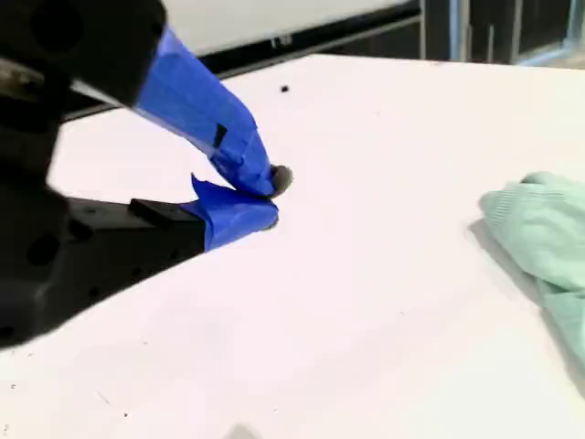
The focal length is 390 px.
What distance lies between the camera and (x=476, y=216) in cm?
26.8

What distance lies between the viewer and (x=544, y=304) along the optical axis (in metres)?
0.189

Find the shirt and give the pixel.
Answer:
(539, 229)
